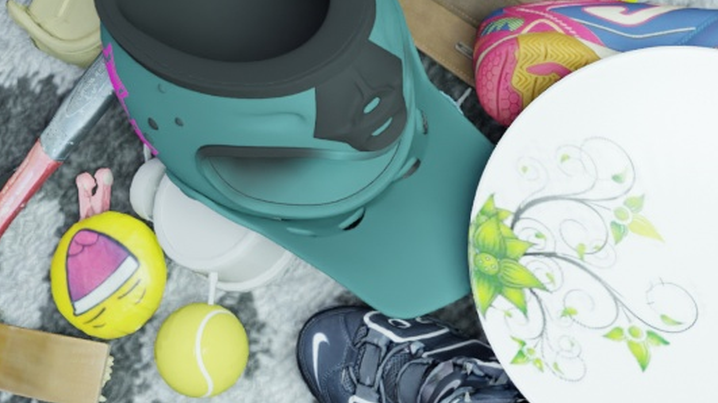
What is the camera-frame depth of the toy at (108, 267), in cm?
92.0
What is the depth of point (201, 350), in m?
0.826
